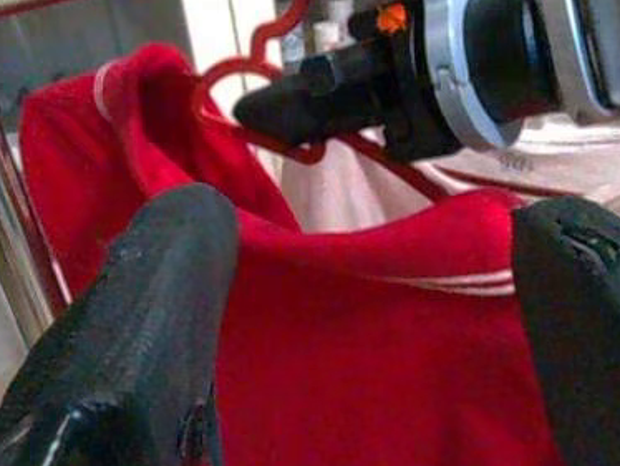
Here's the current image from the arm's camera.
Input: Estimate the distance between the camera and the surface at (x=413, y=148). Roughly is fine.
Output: approximately 10 inches
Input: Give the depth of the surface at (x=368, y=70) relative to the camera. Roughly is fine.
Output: approximately 9 inches
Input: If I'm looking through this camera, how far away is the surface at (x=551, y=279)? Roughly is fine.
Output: approximately 3 inches
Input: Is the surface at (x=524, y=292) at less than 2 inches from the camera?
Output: no
